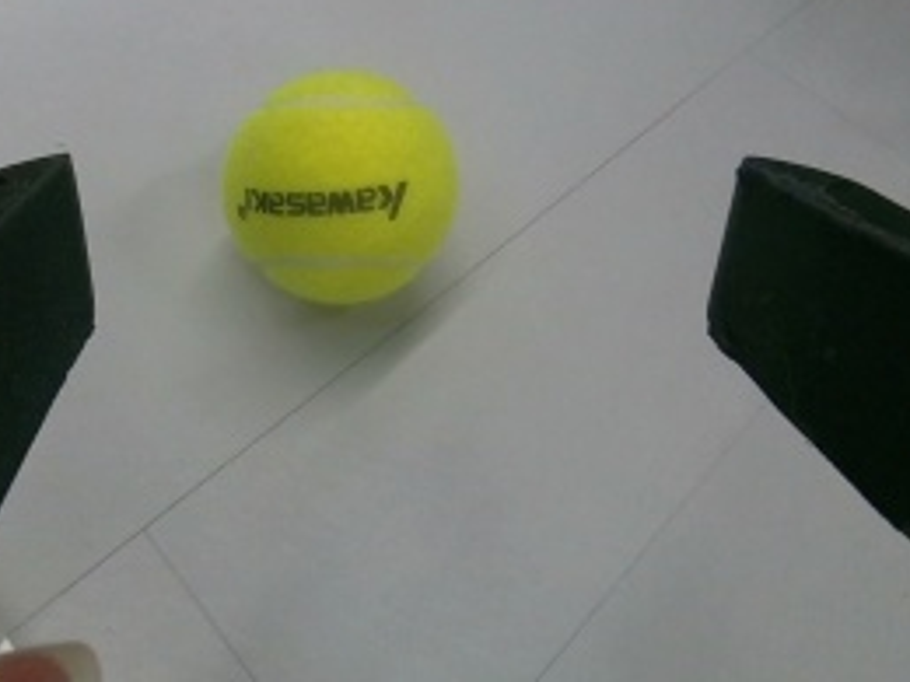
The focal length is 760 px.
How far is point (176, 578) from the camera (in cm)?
18.8
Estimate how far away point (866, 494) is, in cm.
7.6
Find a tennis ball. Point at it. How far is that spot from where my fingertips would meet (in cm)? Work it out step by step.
Where the fingertips would meet: pixel (387, 229), depth ≈ 10.8 cm
Tennis ball: pixel (341, 166), depth ≈ 19.0 cm
Forward = object depth − fingertip depth = 19.0 − 10.8 = 8.2 cm
Right of the fingertips ≈ -0.8 cm
Down from the fingertips ≈ -1.9 cm
Distance = √(forward² + right² + down²) = √(8.2² + (-0.8)² + (-1.9)²) = 8.5 cm
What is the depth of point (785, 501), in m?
0.219
